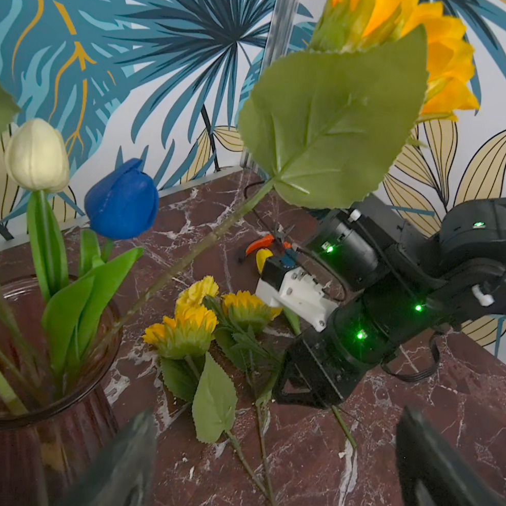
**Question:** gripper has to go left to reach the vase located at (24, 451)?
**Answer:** Yes

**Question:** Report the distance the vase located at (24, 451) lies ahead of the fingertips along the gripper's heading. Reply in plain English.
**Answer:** To be level with the vase located at (24, 451), the gripper must still advance 81 mm.

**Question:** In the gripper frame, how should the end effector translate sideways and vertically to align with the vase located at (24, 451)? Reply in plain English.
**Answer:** The alignment correction needed for the vase located at (24, 451) in the gripper frame is 171 mm to the left and 146 mm down.

